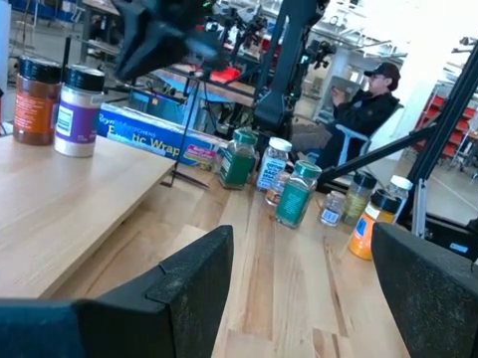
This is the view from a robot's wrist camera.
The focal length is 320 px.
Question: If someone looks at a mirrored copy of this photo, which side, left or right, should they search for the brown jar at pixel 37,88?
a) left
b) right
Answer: b)

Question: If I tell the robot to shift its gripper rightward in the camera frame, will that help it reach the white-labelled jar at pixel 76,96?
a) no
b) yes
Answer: a)

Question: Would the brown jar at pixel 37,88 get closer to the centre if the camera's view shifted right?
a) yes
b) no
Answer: b)

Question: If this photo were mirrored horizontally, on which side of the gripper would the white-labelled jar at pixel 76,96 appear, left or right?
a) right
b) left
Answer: a)

